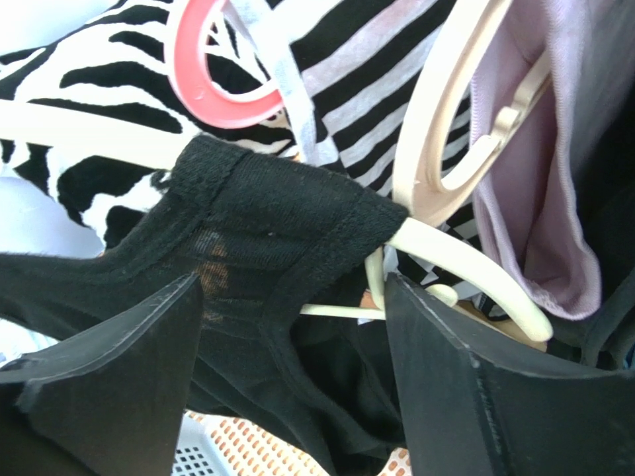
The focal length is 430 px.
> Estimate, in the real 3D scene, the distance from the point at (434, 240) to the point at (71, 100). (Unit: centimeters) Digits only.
55.4
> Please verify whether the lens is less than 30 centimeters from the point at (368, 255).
yes
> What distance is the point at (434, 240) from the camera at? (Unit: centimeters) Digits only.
12.4
